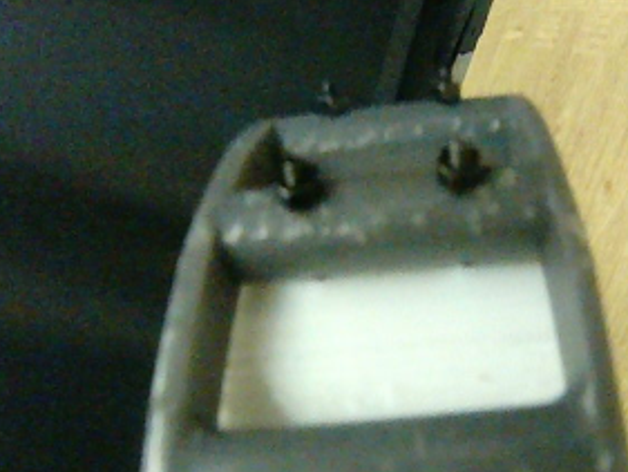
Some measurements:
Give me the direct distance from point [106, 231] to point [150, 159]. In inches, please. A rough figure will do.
around 3 inches
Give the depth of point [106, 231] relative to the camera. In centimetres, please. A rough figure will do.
around 54 centimetres
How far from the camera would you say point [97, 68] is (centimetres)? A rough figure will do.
around 50 centimetres
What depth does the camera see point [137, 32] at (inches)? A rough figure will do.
around 20 inches
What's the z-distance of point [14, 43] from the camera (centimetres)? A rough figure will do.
around 49 centimetres
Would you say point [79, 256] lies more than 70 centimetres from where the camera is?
no
